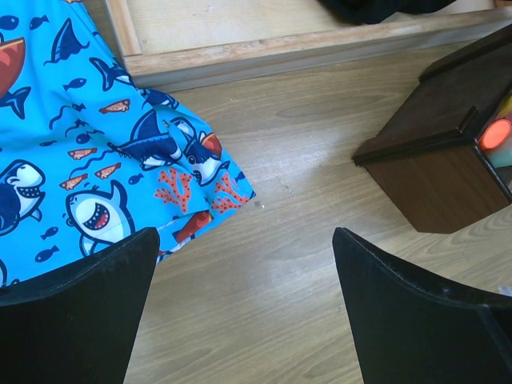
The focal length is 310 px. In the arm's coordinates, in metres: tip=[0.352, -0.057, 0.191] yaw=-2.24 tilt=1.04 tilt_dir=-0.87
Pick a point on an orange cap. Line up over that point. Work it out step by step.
Orange cap: pixel (497, 132)
Where the gripper would land: (197, 237)
Gap right in the picture: about 0.219 m
Gap up in the picture: about 0.083 m
Picture right, in the arm's axes = (cos(yaw), sin(yaw)) = (cos(-2.24), sin(-2.24)) = (-0.620, -0.784)
Picture up, in the arm's axes = (-sin(yaw), cos(yaw)) = (0.784, -0.620)
Move = gap right * picture right + gap up * picture up = 0.219 * (-0.620, -0.784) + 0.083 * (0.784, -0.620) = (-0.071, -0.223) m
Goal = tip + move = (0.352, -0.057) + (-0.071, -0.223) = (0.281, -0.280) m
Distance to move = sqrt((-0.071)^2 + (-0.223)^2) = 0.234 m
Lined up before moving (within 0.02 m)? 0.234 >= 0.02, so no
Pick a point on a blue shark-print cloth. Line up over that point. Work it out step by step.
Blue shark-print cloth: pixel (106, 159)
Where the gripper would land: (197, 237)
Gap right in the picture: about -0.084 m
Gap up in the picture: about 0.070 m
Picture right, in the arm's axes = (cos(yaw), sin(yaw)) = (cos(-2.24), sin(-2.24)) = (-0.620, -0.784)
Picture up, in the arm's axes = (-sin(yaw), cos(yaw)) = (0.784, -0.620)
Move = gap right * picture right + gap up * picture up = -0.084 * (-0.620, -0.784) + 0.070 * (0.784, -0.620) = (0.107, 0.022) m
Goal = tip + move = (0.352, -0.057) + (0.107, 0.022) = (0.459, -0.035) m
Distance to move = sqrt(0.107^2 + 0.022^2) = 0.109 m
Lined up before moving (within 0.02 m)? 0.109 >= 0.02, so no
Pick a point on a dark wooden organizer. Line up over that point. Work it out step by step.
Dark wooden organizer: pixel (426, 159)
Where the gripper would land: (197, 237)
Gap right in the picture: about 0.204 m
Gap up in the picture: about 0.073 m
Picture right, in the arm's axes = (cos(yaw), sin(yaw)) = (cos(-2.24), sin(-2.24)) = (-0.620, -0.784)
Picture up, in the arm's axes = (-sin(yaw), cos(yaw)) = (0.784, -0.620)
Move = gap right * picture right + gap up * picture up = 0.204 * (-0.620, -0.784) + 0.073 * (0.784, -0.620) = (-0.069, -0.205) m
Goal = tip + move = (0.352, -0.057) + (-0.069, -0.205) = (0.283, -0.262) m
Distance to move = sqrt((-0.069)^2 + (-0.205)^2) = 0.216 m
Lined up before moving (within 0.02 m)? 0.216 >= 0.02, so no
